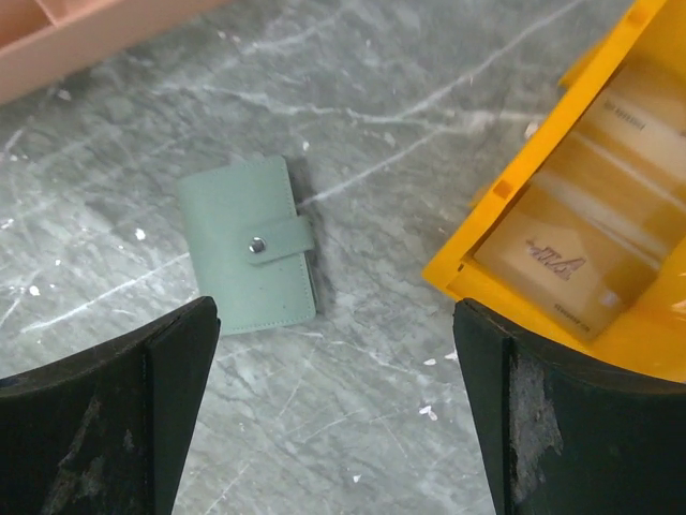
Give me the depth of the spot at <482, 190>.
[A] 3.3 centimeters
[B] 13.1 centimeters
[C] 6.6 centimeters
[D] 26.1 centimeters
D
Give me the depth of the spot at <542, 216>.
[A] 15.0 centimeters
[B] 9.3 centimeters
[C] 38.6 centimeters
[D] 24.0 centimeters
D
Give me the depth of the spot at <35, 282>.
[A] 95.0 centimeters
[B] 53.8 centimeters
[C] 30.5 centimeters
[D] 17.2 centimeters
C
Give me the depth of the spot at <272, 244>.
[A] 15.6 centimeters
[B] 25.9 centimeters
B
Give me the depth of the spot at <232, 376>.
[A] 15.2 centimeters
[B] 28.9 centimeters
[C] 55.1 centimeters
B
